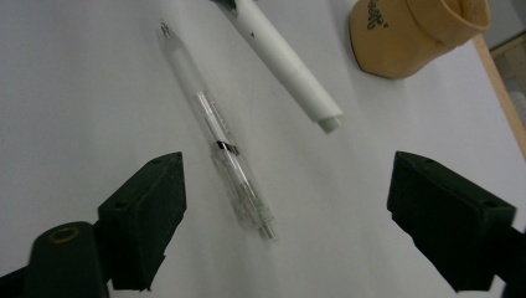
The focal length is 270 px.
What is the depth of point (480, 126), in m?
0.302
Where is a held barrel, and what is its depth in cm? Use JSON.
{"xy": [285, 63], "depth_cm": 11.0}
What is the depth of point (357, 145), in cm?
21.3
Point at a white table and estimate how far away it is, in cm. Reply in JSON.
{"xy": [76, 75], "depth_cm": 14.2}
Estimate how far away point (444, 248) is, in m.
0.073
